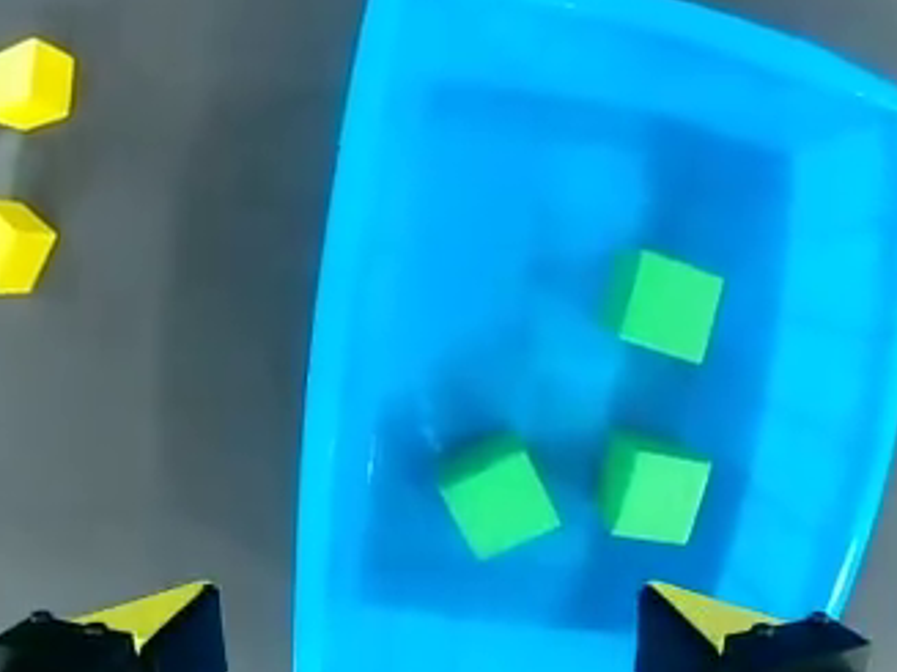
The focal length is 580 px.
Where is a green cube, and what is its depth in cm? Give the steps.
Pixel: (497, 497)
Edges: (453, 518), (539, 475)
Size in pixels = √((539 − 453)² + (518 − 475)²) = 96 px
Physical size ≈ 3.0 cm
Distance = focal length × physical size / size in pixels = 580 × 3.0 / 96 = 18.1 cm
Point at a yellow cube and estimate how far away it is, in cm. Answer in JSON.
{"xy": [28, 91], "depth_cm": 16.5}
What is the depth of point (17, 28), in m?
0.184
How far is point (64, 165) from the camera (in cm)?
19.7
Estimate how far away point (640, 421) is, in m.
0.208
